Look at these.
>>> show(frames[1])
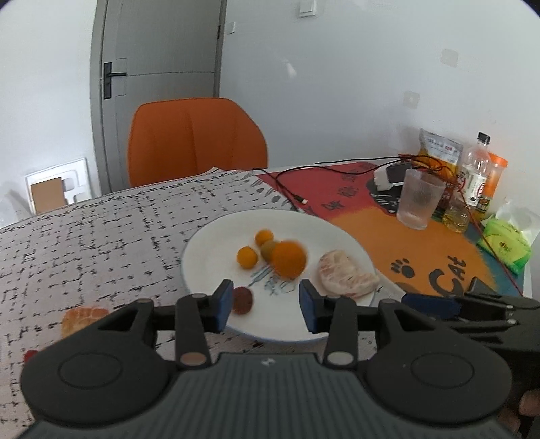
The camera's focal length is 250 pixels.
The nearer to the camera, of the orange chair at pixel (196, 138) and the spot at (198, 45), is the orange chair at pixel (196, 138).
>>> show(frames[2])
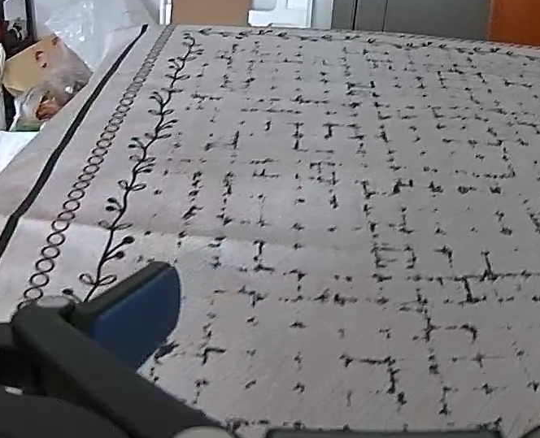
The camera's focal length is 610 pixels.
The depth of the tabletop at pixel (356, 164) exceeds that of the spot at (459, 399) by 149 mm.
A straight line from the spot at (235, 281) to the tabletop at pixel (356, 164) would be 137 mm long.
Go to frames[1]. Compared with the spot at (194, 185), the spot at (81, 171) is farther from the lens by 767 mm.
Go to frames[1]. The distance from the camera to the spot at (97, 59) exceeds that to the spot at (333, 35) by 225 mm.
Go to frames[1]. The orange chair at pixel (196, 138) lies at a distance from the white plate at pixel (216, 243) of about 584 mm.
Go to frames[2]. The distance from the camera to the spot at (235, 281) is 326 mm.
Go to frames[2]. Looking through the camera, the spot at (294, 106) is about 486 mm away.
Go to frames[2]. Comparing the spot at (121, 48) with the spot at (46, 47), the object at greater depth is the spot at (46, 47).
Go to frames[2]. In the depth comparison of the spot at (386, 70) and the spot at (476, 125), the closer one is the spot at (476, 125).
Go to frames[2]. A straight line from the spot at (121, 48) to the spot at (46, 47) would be 1303 mm long.
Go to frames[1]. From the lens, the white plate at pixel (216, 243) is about 295 mm away.
